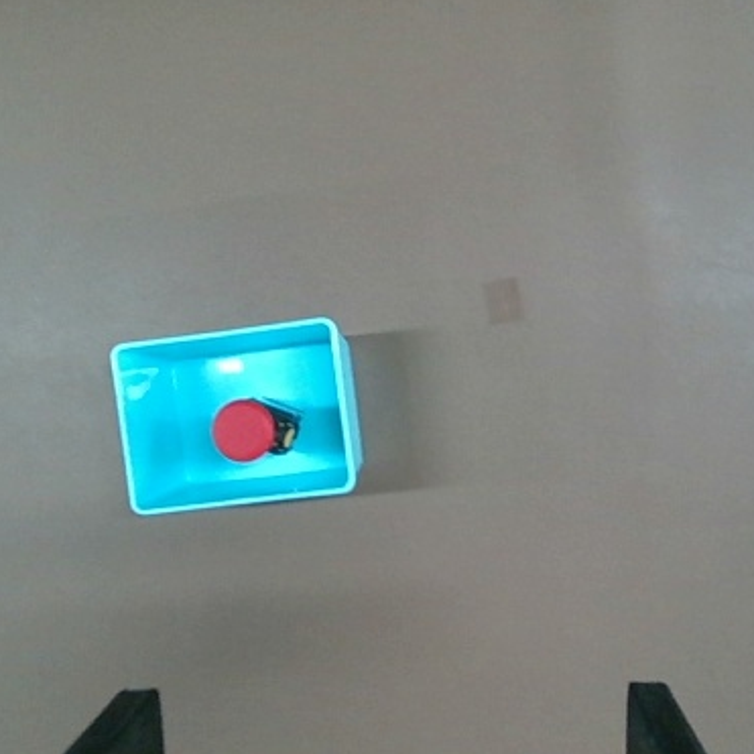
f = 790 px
[request] I'm teleoperating. How do I nudge the gripper in its own frame to get to the box at (155, 448), in millimeters? A rough figure will do. Spell it out.
[reply] left: one hundred eighty-eight millimetres, up: two millimetres, forward: three hundred sixty-seven millimetres
[request] How would the gripper need to translate, in its own coordinates, for its tips to touch the button at (242, 431), in millimeters? A rough figure will do. Spell it out.
[reply] left: one hundred fourteen millimetres, up: twenty millimetres, forward: three hundred twelve millimetres
